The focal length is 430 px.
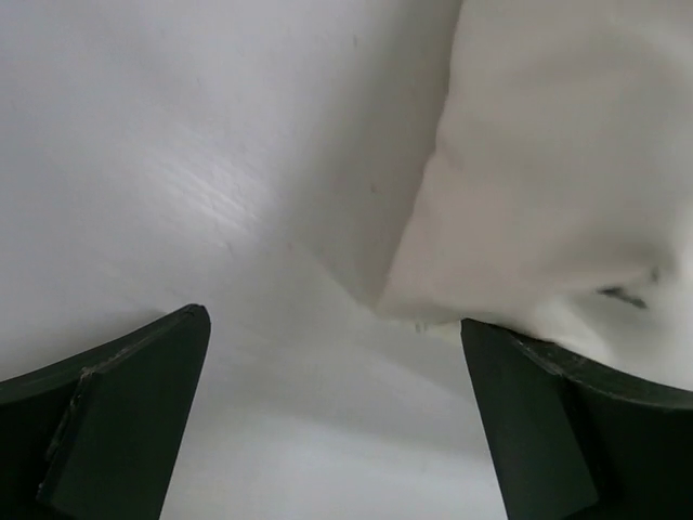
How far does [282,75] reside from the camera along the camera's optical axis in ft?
0.611

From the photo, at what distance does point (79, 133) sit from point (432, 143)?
175mm

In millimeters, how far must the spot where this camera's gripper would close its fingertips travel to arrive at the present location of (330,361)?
60

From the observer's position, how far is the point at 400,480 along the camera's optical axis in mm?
228

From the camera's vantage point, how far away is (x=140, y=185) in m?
0.151

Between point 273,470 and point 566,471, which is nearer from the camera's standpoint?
point 566,471

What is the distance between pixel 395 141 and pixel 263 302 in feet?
0.371

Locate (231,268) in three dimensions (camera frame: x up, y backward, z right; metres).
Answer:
(-0.001, -0.172, -0.048)

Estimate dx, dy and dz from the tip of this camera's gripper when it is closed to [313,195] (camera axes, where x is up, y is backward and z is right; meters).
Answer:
(0.049, -0.046, -0.011)

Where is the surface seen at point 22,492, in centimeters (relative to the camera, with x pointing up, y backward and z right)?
(-3.7, -6.8, -5.3)

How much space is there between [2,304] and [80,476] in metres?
0.078

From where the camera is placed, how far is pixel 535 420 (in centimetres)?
9.2

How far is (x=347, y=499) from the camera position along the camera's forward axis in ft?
0.677

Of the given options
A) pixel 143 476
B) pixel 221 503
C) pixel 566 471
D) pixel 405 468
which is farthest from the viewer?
pixel 405 468

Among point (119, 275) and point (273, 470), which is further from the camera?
point (273, 470)

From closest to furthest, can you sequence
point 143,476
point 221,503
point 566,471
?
point 566,471 → point 143,476 → point 221,503

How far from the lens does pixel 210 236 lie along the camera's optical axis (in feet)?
0.547

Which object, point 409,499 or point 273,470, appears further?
point 409,499

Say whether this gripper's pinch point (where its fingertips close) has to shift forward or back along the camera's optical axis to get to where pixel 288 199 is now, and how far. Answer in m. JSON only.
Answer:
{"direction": "forward", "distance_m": 0.038}

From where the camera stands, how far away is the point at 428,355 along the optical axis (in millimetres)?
242

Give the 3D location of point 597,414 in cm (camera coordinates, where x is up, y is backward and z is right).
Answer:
(-2.4, -6.9, 4.1)

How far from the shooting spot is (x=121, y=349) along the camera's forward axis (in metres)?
0.100

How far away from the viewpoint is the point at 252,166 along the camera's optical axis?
6.99 inches

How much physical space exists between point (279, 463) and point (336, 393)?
0.039m

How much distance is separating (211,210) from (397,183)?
10.4 cm

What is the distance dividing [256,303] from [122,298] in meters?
0.051

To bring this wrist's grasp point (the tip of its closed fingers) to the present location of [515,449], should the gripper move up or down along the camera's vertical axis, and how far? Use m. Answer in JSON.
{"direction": "down", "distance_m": 0.028}
